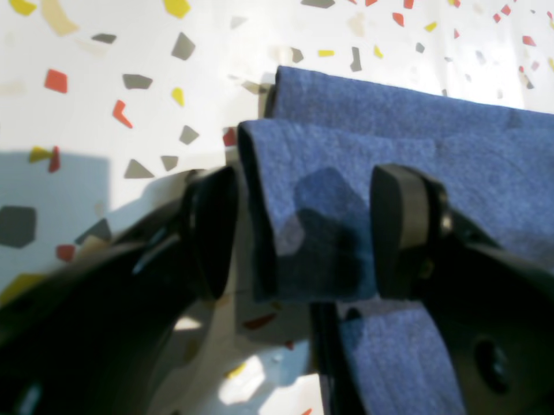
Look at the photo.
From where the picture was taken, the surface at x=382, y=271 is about 9.2 cm away.
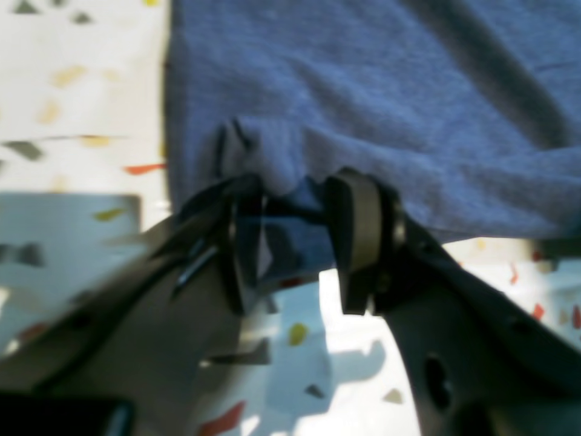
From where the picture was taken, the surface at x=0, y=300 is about 11.0 cm away.
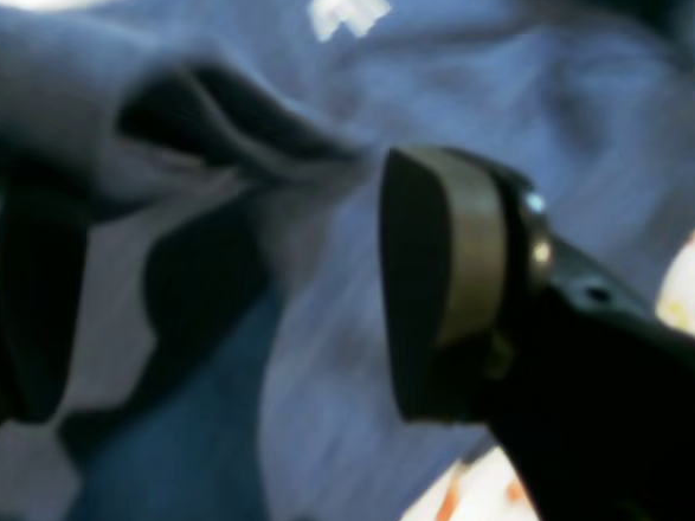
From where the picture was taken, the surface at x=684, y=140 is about 30.7 cm away.
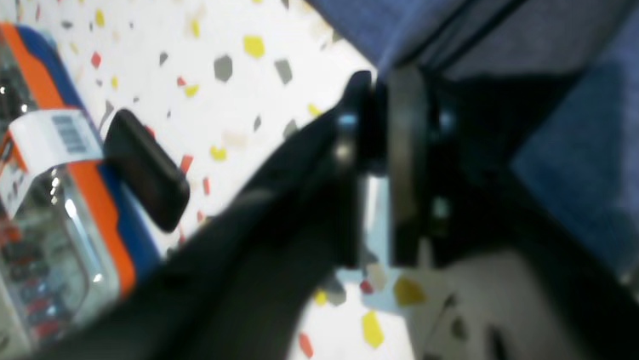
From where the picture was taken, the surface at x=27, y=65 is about 30.7 cm away.
